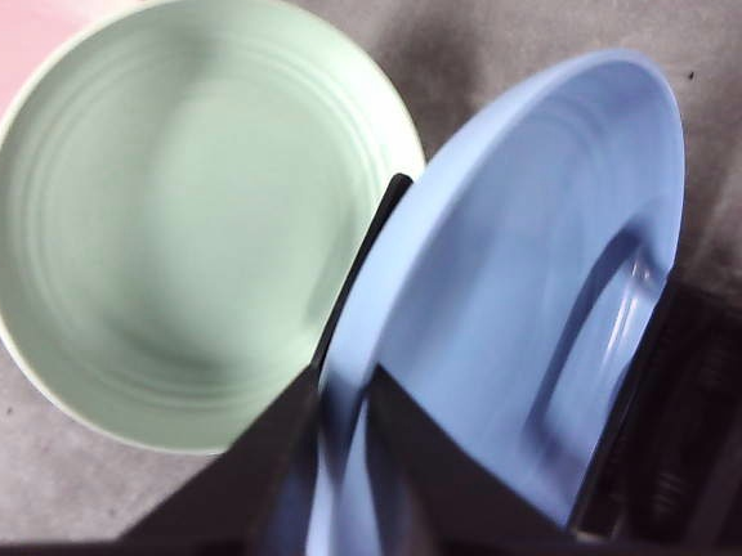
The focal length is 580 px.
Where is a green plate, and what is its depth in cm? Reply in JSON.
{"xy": [191, 166], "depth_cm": 26.7}
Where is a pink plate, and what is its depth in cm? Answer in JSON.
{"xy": [1, 1], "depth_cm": 32.7}
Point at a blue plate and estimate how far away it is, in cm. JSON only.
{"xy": [508, 286], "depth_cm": 18.1}
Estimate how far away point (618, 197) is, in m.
0.200
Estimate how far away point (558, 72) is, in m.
0.128
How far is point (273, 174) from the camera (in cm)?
28.7
